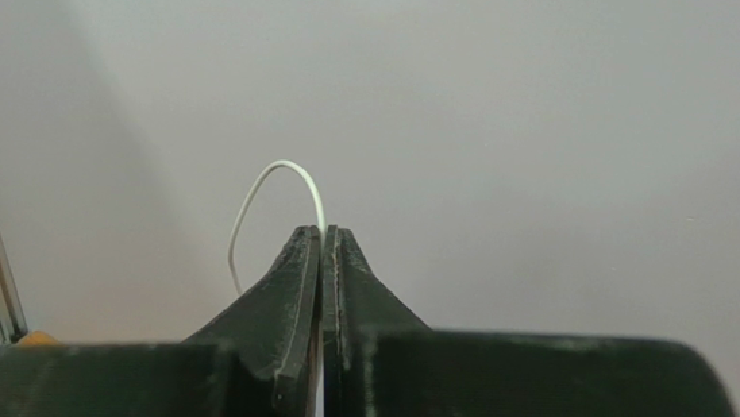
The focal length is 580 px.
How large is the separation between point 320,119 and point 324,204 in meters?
0.07

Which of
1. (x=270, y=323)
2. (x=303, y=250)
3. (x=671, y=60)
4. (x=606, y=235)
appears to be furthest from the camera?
(x=606, y=235)

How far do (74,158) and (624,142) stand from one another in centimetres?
53.5

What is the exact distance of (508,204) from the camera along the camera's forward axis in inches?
15.89

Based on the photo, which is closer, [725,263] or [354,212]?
[725,263]

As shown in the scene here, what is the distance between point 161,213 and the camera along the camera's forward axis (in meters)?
0.58

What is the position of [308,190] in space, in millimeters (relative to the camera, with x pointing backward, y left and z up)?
(-476, 51, 15)

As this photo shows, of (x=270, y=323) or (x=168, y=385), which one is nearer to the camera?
(x=168, y=385)

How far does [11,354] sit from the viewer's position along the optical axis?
0.107 ft

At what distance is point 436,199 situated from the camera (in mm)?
426

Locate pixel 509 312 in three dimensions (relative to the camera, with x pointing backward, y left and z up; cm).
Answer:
(-44.1, -10.1, -7.6)

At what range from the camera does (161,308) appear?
0.66 meters

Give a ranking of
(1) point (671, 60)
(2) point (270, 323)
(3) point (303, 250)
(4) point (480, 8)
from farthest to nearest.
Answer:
(4) point (480, 8)
(1) point (671, 60)
(3) point (303, 250)
(2) point (270, 323)

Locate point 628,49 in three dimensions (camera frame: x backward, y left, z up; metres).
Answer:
(-0.330, -0.143, 0.089)

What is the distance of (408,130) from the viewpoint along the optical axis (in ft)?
1.35

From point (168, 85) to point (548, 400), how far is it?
1.687ft

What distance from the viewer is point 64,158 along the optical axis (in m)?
0.61

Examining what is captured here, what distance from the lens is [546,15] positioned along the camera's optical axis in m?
0.34

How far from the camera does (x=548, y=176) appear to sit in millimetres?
382

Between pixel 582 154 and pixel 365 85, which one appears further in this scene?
pixel 365 85

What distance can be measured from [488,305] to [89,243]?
1.556 feet

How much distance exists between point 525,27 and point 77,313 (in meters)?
0.68

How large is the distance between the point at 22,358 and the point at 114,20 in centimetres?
53.3
